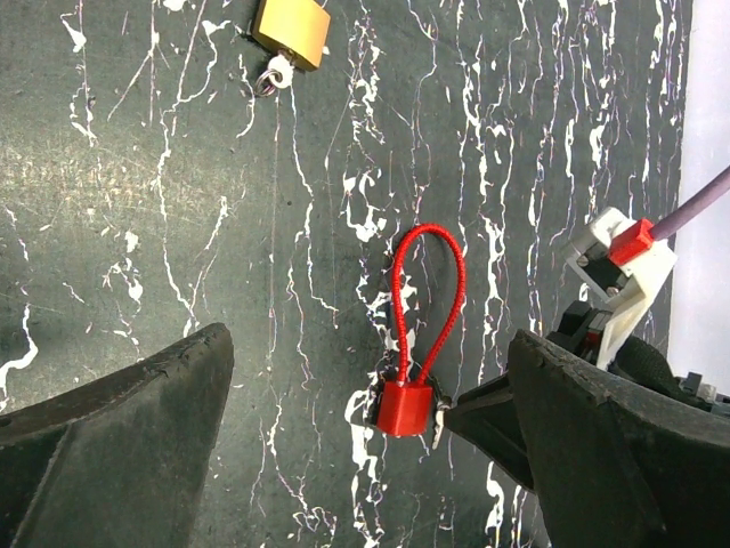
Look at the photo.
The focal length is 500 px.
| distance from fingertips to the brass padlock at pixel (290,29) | 6.9 inches |
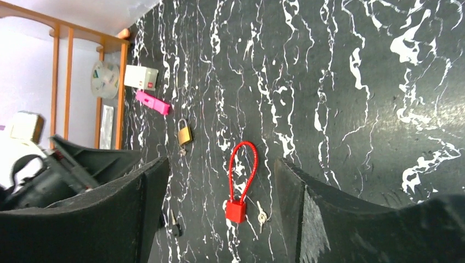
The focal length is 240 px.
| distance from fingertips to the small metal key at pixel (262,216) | 10.6 inches |
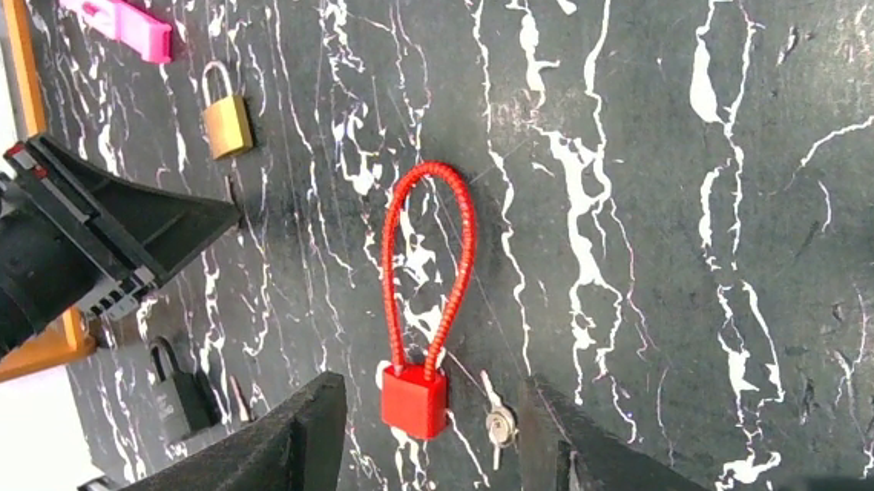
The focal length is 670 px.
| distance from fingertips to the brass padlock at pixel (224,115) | 12.3 inches |
